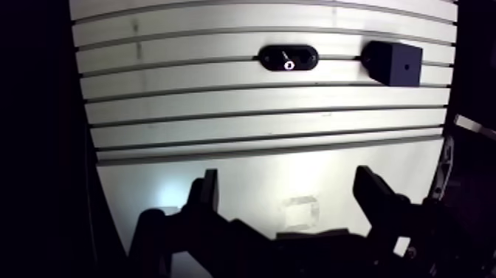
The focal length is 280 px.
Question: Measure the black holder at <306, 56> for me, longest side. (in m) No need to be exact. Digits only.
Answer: 0.12

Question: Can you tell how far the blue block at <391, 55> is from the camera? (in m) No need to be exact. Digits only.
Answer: 0.42

